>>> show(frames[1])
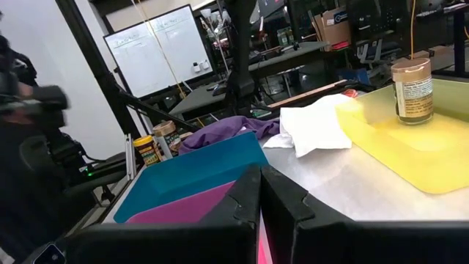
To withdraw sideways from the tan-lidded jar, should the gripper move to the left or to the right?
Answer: Left
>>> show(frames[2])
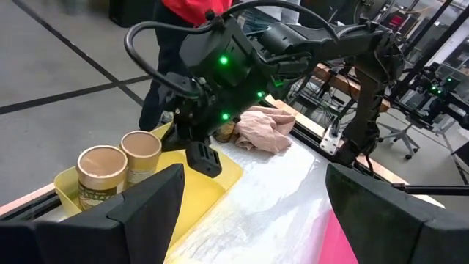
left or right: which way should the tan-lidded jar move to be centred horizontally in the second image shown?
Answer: Right
